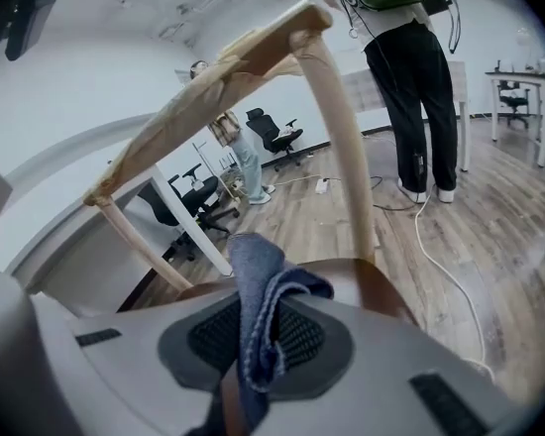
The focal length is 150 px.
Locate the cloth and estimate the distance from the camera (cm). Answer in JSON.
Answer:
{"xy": [255, 302], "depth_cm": 8.3}

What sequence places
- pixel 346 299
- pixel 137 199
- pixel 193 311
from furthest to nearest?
pixel 137 199, pixel 346 299, pixel 193 311

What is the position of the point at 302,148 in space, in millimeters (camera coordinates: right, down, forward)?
(578, -1313, 2653)

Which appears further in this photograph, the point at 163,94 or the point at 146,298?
the point at 163,94

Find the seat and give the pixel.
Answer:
(241, 74)

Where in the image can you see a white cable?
(440, 264)

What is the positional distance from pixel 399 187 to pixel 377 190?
159 millimetres

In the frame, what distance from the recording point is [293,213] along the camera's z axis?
116.0cm

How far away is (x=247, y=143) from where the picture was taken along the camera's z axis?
136.1 cm

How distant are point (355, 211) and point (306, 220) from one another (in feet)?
2.909

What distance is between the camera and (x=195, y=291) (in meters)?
0.249

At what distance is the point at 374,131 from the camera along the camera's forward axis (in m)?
2.171

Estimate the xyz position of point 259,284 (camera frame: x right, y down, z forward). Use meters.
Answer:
(-0.008, 0.041, 0.086)

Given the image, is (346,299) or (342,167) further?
(346,299)

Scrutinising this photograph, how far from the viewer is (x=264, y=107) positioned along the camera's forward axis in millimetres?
2363

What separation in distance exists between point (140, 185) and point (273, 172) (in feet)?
6.715

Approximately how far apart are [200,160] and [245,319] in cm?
236.4

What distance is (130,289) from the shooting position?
94.1 cm

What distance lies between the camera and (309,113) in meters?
2.254

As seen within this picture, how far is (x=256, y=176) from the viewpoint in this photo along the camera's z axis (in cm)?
145.8
